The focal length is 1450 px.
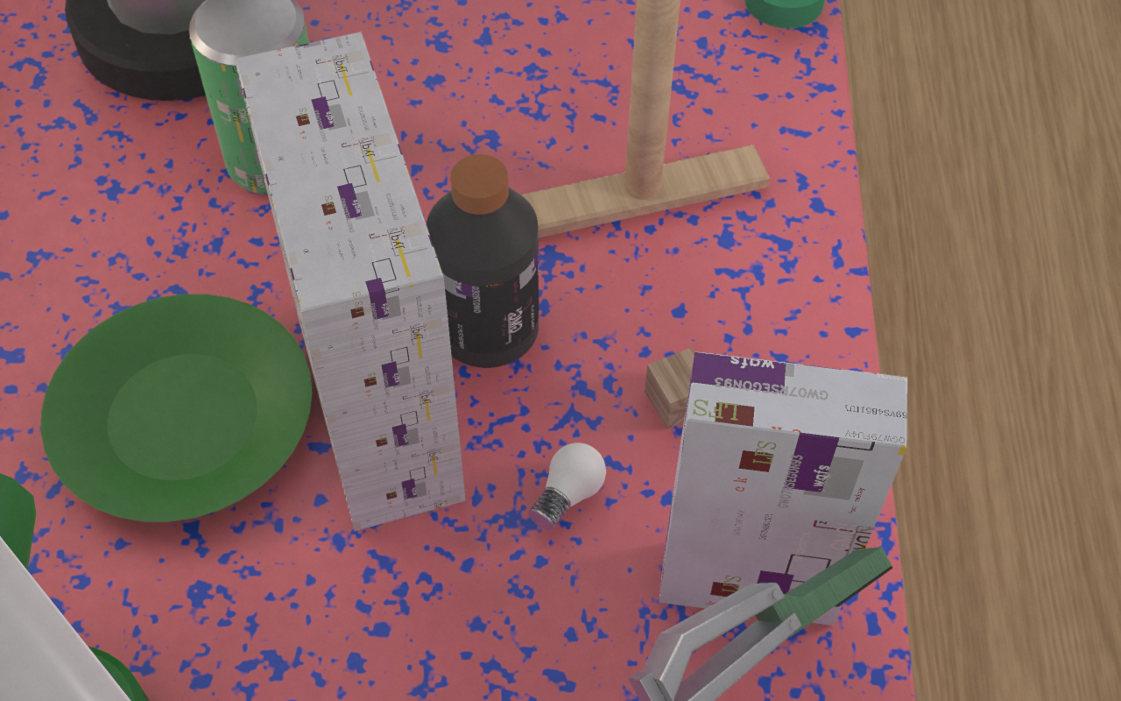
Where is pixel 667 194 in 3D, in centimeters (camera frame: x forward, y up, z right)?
(90.9, 9.8, 6.7)

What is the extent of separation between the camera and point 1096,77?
2.13 m

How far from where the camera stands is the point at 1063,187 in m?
2.02

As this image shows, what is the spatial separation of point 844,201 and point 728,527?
1.024 feet

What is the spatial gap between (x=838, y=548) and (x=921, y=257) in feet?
4.34

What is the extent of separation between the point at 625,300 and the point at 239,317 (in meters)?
0.23

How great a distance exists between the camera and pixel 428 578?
775 millimetres

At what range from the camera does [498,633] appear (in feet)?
2.49

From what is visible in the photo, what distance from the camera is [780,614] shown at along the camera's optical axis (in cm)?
63.0

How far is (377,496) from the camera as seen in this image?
76.6cm

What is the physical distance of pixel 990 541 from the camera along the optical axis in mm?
1711

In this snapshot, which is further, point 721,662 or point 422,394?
point 422,394

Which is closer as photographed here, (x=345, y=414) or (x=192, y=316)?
(x=345, y=414)

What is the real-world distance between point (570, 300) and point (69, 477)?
0.30 meters

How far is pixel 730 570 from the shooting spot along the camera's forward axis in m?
0.72

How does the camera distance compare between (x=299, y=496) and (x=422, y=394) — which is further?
(x=299, y=496)

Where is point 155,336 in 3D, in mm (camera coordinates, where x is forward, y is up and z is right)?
(848, 8, -237)

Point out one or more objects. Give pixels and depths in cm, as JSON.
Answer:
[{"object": "bottle", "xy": [487, 264], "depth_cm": 77.1}, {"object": "box", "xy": [777, 474], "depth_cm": 64.0}]
